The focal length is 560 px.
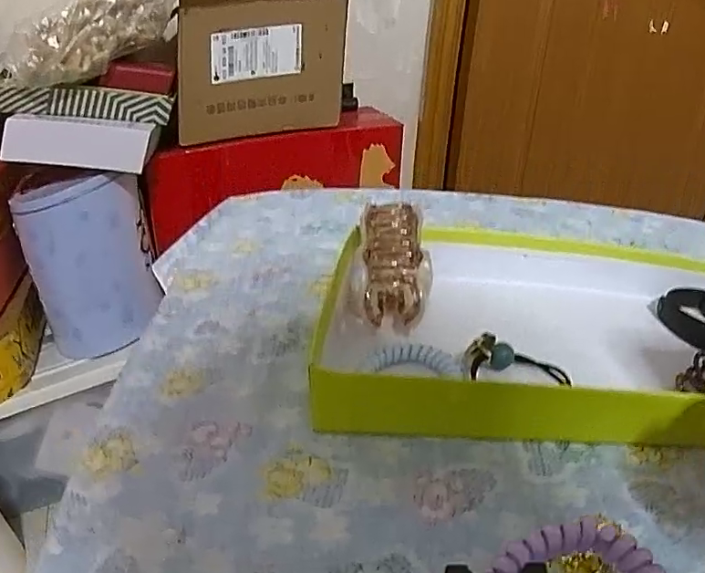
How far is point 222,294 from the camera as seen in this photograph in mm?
352

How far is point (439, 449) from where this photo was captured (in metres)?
0.227

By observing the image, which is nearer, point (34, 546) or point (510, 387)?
point (510, 387)

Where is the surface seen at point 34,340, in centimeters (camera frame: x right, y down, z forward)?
(-50.5, 4.7, 78.3)

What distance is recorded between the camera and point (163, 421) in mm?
250

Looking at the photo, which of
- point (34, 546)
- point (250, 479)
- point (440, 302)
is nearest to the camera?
point (250, 479)

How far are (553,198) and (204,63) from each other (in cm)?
78.5

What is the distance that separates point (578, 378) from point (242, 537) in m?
0.181

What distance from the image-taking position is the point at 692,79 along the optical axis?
110.6 centimetres

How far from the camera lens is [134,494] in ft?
0.691

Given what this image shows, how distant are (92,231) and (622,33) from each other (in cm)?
103.4

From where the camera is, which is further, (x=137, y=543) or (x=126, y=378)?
(x=126, y=378)

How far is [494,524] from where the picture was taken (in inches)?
7.47

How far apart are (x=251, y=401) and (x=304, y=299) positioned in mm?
95

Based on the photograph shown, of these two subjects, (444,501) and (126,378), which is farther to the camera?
(126,378)

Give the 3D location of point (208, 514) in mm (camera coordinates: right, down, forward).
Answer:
(-59, 83, 201)

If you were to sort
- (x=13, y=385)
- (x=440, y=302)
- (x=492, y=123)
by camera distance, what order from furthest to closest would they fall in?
(x=492, y=123) → (x=13, y=385) → (x=440, y=302)

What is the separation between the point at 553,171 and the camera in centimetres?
113.8

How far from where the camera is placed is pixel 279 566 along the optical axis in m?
0.179

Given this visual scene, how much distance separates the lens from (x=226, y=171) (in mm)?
819

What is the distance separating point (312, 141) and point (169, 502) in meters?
0.708

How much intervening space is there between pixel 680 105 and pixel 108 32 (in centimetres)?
118.0

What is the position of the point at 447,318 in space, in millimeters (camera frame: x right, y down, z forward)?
(54, 18, 316)
